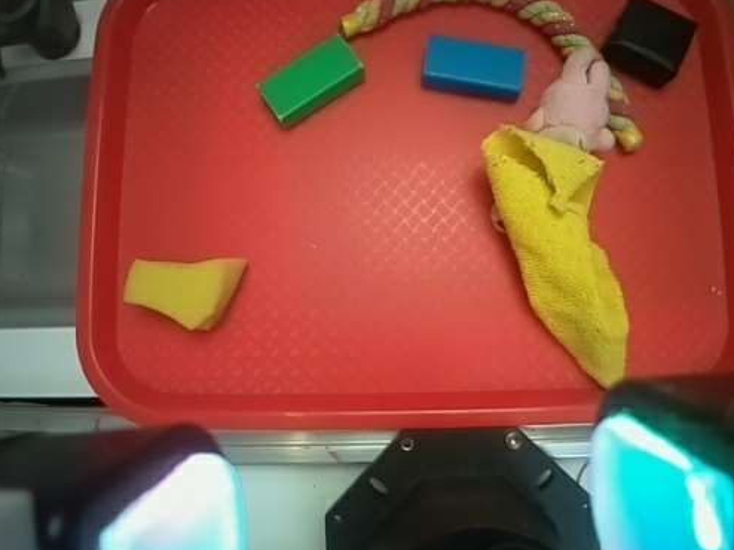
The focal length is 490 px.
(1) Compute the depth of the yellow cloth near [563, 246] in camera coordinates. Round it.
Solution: 10 inches.
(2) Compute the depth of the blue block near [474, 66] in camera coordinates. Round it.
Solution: 12 inches.
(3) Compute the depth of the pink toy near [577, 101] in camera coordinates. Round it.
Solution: 11 inches.
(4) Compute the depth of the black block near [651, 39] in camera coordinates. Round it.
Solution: 11 inches.
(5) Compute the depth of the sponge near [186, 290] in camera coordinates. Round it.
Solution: 11 inches.
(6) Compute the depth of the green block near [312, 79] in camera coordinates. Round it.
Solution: 12 inches.
